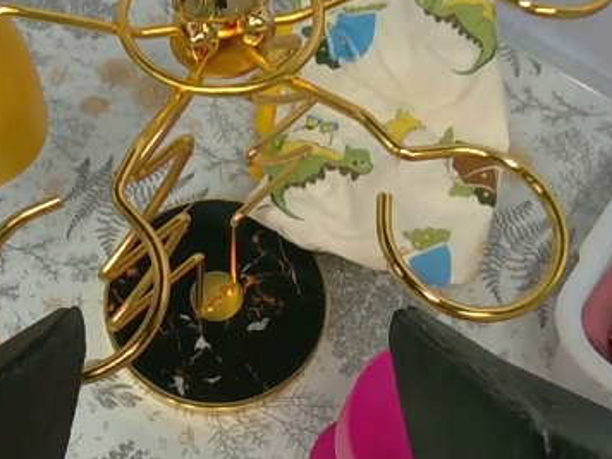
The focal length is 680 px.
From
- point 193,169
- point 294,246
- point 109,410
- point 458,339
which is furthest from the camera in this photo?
point 193,169

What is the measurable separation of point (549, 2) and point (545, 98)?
0.09 metres

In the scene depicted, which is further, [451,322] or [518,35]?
[518,35]

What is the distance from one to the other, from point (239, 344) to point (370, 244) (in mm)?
110

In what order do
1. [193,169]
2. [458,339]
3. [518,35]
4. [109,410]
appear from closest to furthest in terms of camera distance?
[458,339] → [109,410] → [193,169] → [518,35]

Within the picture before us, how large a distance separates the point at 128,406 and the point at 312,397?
0.404 ft

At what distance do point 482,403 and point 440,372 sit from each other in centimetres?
2.0

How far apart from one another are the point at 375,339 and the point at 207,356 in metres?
0.12

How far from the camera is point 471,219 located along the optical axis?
48.5cm

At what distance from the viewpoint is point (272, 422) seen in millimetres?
444

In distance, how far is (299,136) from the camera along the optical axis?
0.49 m

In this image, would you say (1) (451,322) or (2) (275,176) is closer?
(2) (275,176)

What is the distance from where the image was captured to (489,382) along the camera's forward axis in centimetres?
10.0

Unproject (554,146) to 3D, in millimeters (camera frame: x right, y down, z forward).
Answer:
(203, -68, 574)

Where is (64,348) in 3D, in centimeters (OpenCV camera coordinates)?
(-4.7, 2.3, 12.7)

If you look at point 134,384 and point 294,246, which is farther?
point 294,246

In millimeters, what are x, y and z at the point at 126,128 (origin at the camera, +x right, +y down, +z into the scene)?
(-145, -81, 531)

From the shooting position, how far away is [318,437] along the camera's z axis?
44.1 centimetres

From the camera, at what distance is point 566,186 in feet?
1.83

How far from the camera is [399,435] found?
0.29 metres

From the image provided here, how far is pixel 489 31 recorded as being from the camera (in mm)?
544

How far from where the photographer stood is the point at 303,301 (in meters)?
0.46

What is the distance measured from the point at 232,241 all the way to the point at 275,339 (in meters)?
0.07
